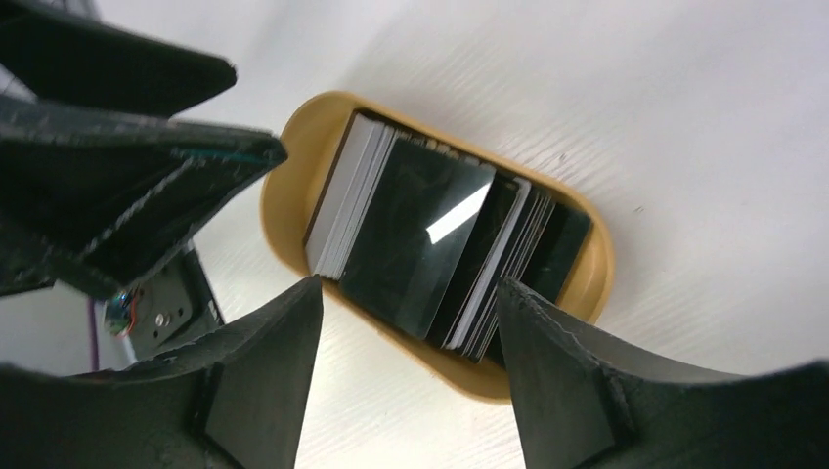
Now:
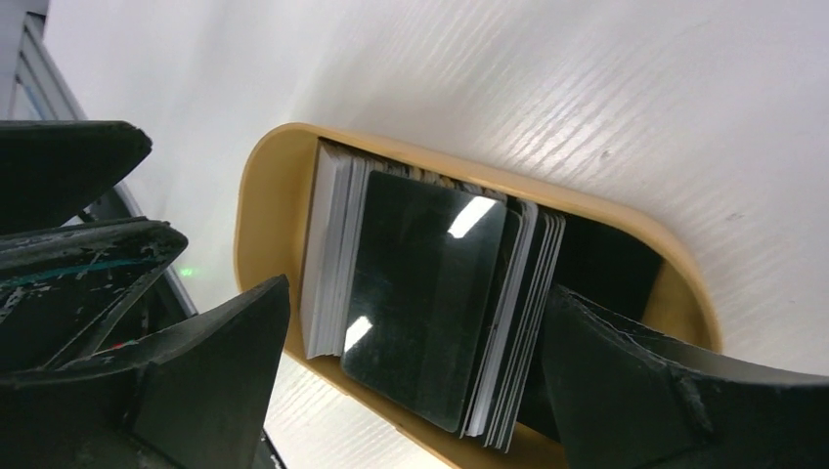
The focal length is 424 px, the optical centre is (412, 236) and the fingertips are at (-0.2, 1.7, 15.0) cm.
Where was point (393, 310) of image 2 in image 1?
[395, 242]
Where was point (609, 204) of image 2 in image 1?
[566, 187]
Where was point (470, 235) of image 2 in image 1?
[466, 195]
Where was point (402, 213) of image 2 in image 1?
[416, 172]
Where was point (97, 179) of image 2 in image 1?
[186, 97]
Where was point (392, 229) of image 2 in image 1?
[406, 182]
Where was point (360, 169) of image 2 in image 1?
[389, 134]
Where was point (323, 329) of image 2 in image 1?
[329, 256]
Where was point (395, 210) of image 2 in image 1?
[411, 169]
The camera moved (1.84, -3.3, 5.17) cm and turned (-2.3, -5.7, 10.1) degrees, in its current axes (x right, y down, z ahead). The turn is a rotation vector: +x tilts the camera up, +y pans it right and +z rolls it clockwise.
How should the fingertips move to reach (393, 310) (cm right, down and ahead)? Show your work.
In image 1: (395, 242)
Lens distortion: small
With the camera's turn undone = (395, 242) rotated by (2.3, 5.7, -10.1) degrees = (437, 224)
Disparity in y = 224 − 310 = -86 px
Pixels from centre = 224 − 236 = -12 px
Depth = (focal length × move down − pixels from centre × move ahead) / disparity = (424 × (-3.3) − (-12) × 5.17) / (-86) = (-1399.2 − (-62.04)) / (-86) = -1337.16 / (-86) = 15.5 cm
Right of the camera = (x − centre x) × depth / focal length = (393 − 412) × 15.5 / 424 = -0.7 cm
Down from the camera = (y − centre y) × depth / focal length = (310 − 236) × 15.5 / 424 = 2.7 cm
Offset = (right, down, depth) − fingertips = (-0.7, 2.7, 15.5) − (-0.2, 1.7, 15.0) = (-0.5, 1.0, 0.5) cm
Between the fingers? maybe
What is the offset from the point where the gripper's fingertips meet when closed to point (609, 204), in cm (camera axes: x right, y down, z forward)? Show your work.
In image 1: (566, 187)
Lens distortion: small
With the camera's turn undone = (566, 187) rotated by (2.3, 5.7, -10.1) degrees = (603, 136)
Disparity in y = 136 − 204 = -68 px
Pixels from centre = 136 − 236 = -100 px
Depth = (focal length × move down − pixels from centre × move ahead) / disparity = (424 × (-3.3) − (-100) × 5.17) / (-68) = (-1399.2 − (-517)) / (-68) = -882.2 / (-68) = 13.0 cm
Right of the camera = (x − centre x) × depth / focal length = (609 − 412) × 13.0 / 424 = 6.0 cm
Down from the camera = (y − centre y) × depth / focal length = (204 − 236) × 13.0 / 424 = -1.0 cm
Offset = (right, down, depth) − fingertips = (6.0, -1.0, 13.0) − (-0.2, 1.7, 15.0) = (6.2, -2.7, -2.0) cm
Between the fingers? no
